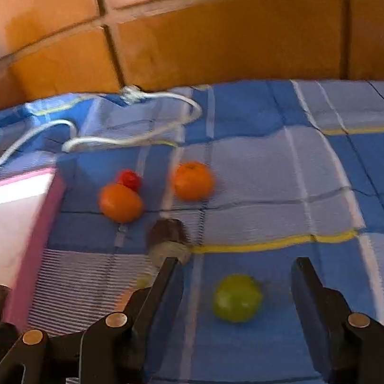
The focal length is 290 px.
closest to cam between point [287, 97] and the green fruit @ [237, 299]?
the green fruit @ [237, 299]

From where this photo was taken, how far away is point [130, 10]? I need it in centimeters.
39.0cm

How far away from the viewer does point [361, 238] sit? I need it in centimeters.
19.6cm

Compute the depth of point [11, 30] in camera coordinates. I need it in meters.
0.408m

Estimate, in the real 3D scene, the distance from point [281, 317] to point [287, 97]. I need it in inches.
11.9in

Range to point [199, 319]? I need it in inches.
7.3in

